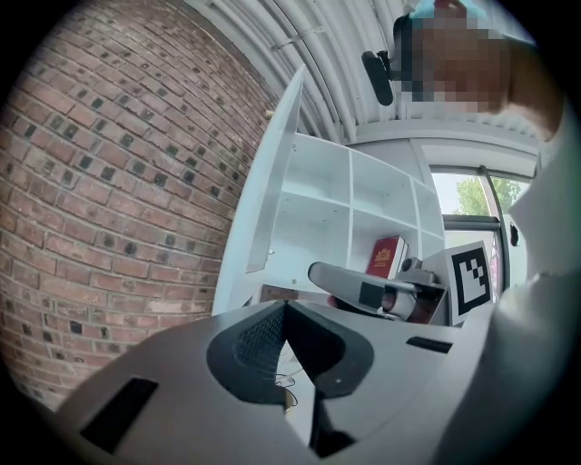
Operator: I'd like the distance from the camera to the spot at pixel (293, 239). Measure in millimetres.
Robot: 656 mm
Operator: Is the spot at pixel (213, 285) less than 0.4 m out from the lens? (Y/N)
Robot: N
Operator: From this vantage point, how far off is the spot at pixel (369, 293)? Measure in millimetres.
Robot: 110 mm
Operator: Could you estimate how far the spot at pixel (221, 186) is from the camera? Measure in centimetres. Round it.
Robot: 54 cm
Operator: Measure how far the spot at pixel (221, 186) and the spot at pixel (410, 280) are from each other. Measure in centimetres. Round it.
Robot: 65 cm
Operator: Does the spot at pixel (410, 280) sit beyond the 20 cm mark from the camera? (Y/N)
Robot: N
